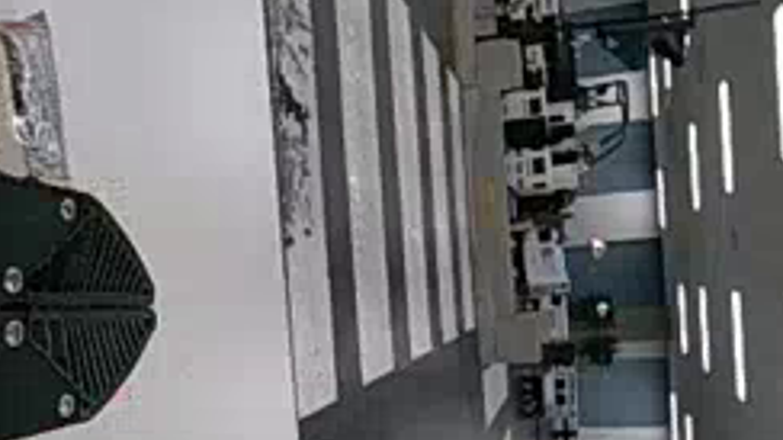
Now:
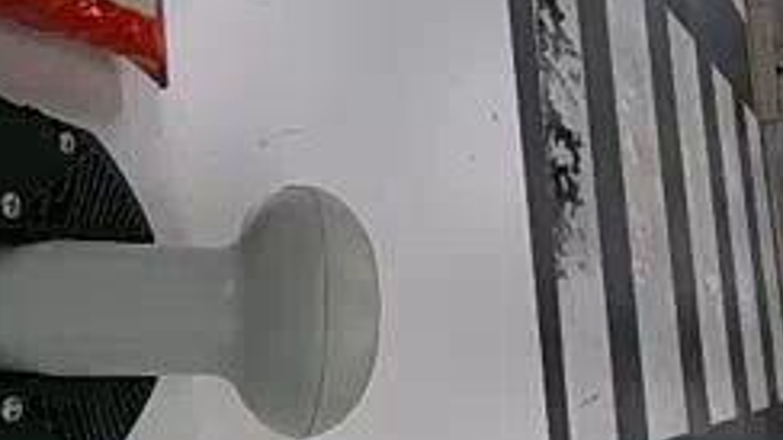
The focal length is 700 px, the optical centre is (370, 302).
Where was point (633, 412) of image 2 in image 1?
[350, 358]
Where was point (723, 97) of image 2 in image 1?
[431, 65]
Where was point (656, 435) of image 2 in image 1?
[368, 375]
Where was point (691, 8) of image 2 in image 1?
out of view
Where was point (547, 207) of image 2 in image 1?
[277, 179]
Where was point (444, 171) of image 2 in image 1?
[235, 332]
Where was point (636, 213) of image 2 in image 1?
[355, 178]
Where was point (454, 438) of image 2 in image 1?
out of view
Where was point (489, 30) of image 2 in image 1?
[263, 197]
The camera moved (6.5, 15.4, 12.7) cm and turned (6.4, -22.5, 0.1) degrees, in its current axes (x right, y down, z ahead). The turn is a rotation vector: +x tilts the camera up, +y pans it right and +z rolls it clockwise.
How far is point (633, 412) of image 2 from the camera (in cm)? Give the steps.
In image 1: (350, 358)
Lens distortion: small
Without the rotation = (350, 358) rotated by (-6.4, 22.5, -0.1) degrees = (639, 445)
Parallax in y = 445 - 412 = 33 px
Pixels from centre = 445 - 302 = 143 px
Depth = (focal length * move down - pixels from centre * move ahead) / parallax = (700 * 15.4 - 143 * 12.7) / 33 = (10780 - 1816.1) / 33 = 8963.9 / 33 = 271.6 cm
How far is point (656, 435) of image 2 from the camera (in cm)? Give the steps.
In image 1: (368, 375)
Lens distortion: small
Without the rotation = (368, 375) rotated by (-6.4, 22.5, -0.1) degrees = (661, 466)
Parallax in y = 466 - 435 = 31 px
Pixels from centre = 466 - 302 = 164 px
Depth = (focal length * move down - pixels from centre * move ahead) / parallax = (700 * 15.4 - 164 * 12.7) / 31 = (10780 - 2082.8) / 31 = 8697.2 / 31 = 280.6 cm
